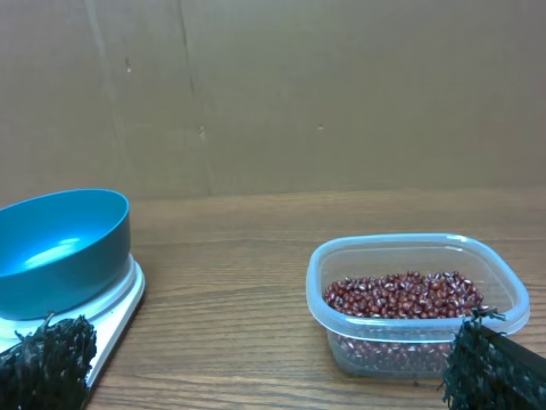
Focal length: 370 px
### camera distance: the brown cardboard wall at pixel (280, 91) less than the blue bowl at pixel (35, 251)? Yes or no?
No.

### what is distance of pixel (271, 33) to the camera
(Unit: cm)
Roughly 52.6 centimetres.

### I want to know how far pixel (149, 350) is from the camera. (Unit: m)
Close to 0.342 metres.

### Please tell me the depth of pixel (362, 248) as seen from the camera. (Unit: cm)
About 34.2 centimetres from the camera.

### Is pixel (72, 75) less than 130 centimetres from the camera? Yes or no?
Yes.

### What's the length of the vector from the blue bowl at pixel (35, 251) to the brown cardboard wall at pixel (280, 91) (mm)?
Estimated: 386 millimetres.

